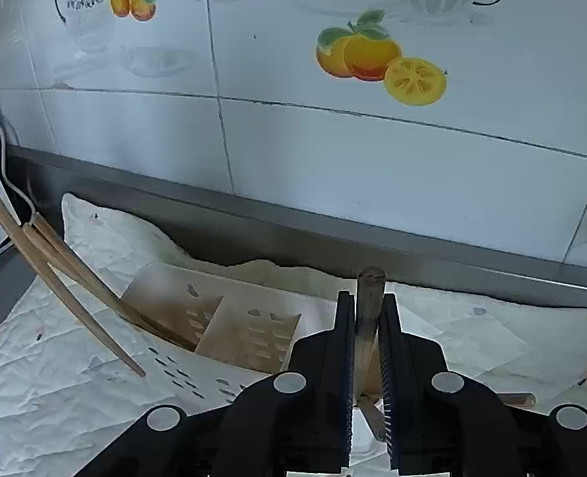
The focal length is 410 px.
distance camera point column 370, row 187 approx. 34.6 cm
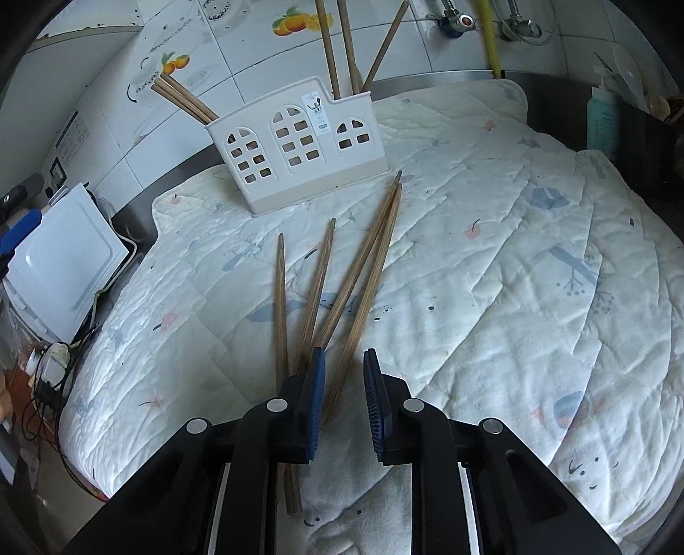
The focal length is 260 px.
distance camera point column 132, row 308 approx. 28.4 cm
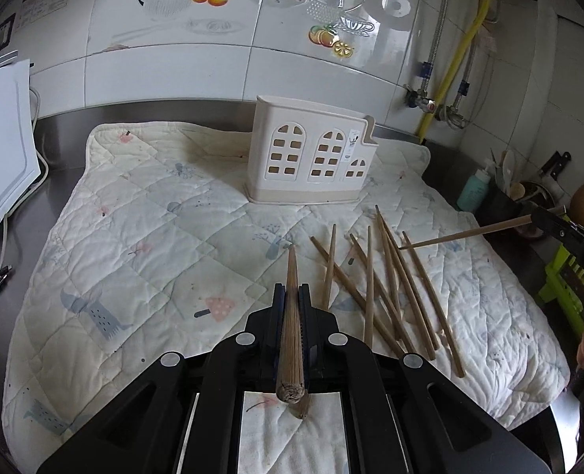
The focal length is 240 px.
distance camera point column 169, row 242 approx. 24.7 cm
